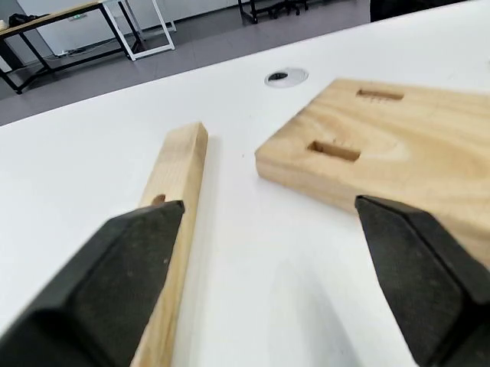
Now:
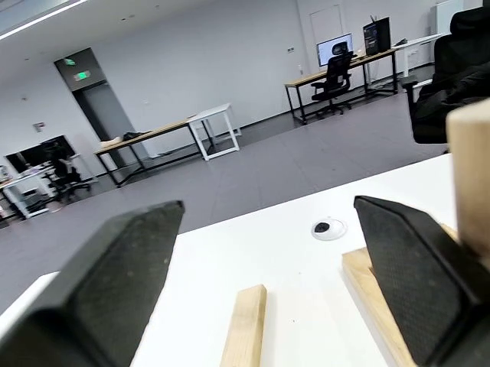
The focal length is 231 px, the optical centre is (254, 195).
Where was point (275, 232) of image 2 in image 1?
[219, 86]
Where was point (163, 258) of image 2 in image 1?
on the gripper
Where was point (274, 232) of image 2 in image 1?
[219, 86]
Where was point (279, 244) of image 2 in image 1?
[224, 96]
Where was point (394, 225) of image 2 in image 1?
on the gripper
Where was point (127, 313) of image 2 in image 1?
on the gripper
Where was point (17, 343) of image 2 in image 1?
on the gripper
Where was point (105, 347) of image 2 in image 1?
on the gripper
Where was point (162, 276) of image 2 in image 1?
on the gripper
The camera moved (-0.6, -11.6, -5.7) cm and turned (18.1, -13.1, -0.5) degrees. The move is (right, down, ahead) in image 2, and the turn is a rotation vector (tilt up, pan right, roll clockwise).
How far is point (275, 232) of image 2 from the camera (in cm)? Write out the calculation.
Same point in image 1: (219, 86)
Lens distortion: small
Corrected for the turn = (219, 86) rotated by (-18.1, 13.1, 0.5) degrees = (274, 167)
Shift in y = 167 - 232 = -65 px
Pixels from centre = 167 - 195 = -28 px
Depth = (focal length · move down - pixels from centre · move ahead) / shift = (231 · (-11.6) - (-28) · (-5.7)) / (-65) = (-2679.6 - 159.6) / (-65) = -2839.2 / (-65) = 43.7 cm
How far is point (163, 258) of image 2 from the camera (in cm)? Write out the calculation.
Same point in image 1: it moves with the camera, so can't triangulate
Estimated depth ≈ 8.0 cm
